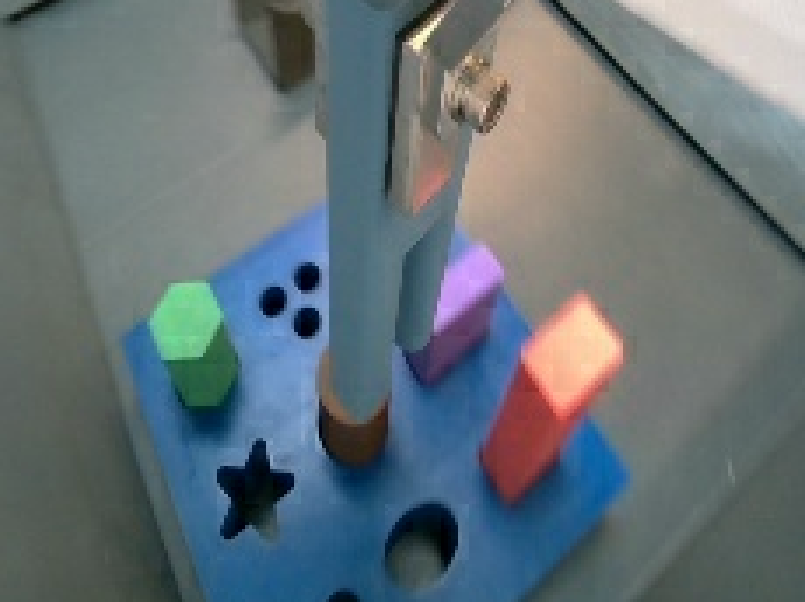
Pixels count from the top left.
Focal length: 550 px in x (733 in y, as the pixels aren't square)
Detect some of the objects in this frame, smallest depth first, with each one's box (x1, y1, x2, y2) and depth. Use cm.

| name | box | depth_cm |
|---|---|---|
| red block | [483, 294, 623, 504] | 23.6 |
| green hexagonal block | [150, 284, 238, 410] | 29.5 |
| purple block | [406, 245, 504, 385] | 30.9 |

